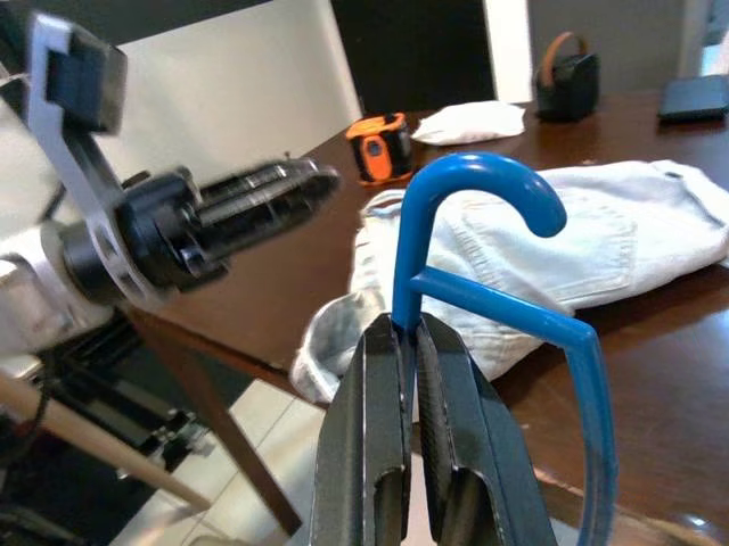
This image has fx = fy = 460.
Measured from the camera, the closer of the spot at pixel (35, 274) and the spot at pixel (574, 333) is the spot at pixel (574, 333).
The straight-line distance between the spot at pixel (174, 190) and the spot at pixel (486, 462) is 7.5 in.
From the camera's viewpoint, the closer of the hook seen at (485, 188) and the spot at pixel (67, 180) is the hook seen at (485, 188).
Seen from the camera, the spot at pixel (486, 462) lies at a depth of 2.6 in.
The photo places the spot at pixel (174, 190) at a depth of 8.2 in.
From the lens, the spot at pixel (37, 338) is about 9.0 in away.
